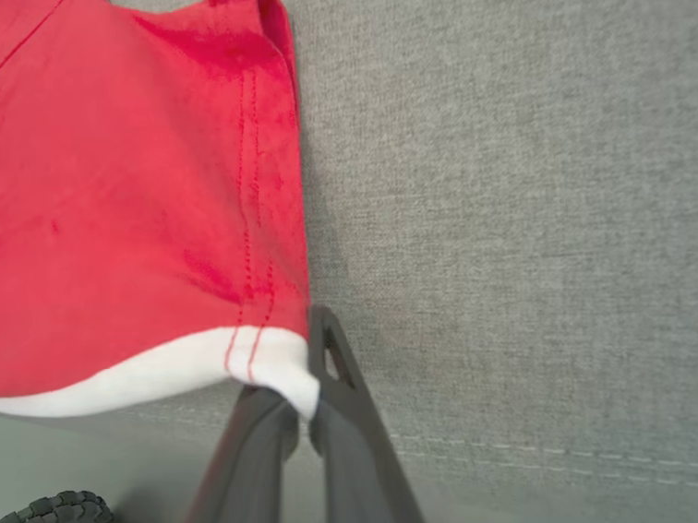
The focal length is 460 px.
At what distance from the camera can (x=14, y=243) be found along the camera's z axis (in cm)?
19.5

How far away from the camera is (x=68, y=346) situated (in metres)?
0.17

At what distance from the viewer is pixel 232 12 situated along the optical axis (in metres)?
0.17

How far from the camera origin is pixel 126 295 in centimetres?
16.5

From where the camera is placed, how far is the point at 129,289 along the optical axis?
0.544 ft

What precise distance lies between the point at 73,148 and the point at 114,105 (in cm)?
3.1

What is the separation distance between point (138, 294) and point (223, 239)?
0.04m

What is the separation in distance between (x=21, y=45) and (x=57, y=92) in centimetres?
4.2

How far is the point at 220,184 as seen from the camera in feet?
0.53

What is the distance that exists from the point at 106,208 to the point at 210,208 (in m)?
0.06

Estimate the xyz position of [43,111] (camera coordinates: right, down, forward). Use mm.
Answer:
(-143, -72, 199)

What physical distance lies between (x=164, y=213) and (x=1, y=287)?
0.10 metres

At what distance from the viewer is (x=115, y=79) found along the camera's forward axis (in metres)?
0.18

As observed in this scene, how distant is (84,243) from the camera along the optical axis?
0.18 metres

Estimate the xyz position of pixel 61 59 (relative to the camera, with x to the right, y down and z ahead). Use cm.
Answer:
(-13.1, -9.4, 19.5)

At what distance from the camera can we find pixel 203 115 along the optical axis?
0.17 meters

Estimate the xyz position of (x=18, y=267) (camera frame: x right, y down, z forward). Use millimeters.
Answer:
(-152, 2, 191)
